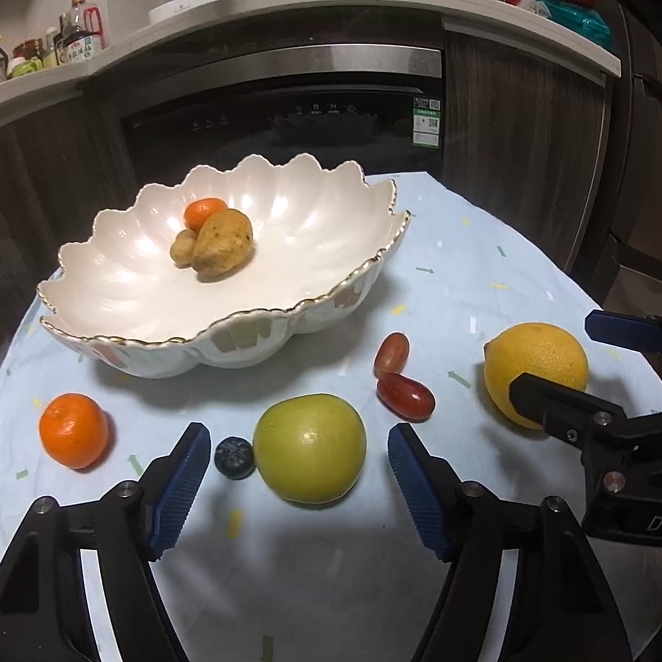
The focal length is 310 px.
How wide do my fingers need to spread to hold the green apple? 0.045 m.
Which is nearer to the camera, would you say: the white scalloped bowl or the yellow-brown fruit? The white scalloped bowl.
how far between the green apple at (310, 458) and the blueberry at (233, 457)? 0.049 m.
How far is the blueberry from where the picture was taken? 0.141 m.
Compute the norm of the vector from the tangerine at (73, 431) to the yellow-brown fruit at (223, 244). 0.172 m.
